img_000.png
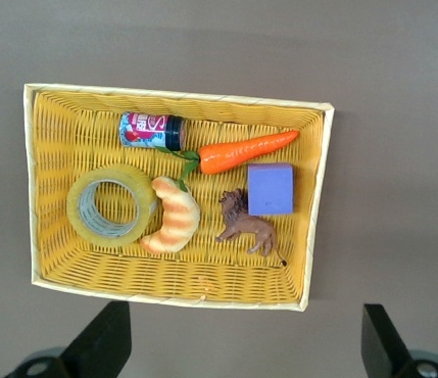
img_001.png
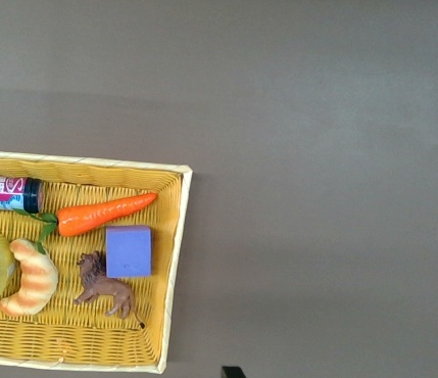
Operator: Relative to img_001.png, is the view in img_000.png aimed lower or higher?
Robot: Lower
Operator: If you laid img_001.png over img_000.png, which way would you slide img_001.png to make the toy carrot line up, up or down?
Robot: Up
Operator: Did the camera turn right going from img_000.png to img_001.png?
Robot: Yes
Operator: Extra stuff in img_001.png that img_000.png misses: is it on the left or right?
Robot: Right
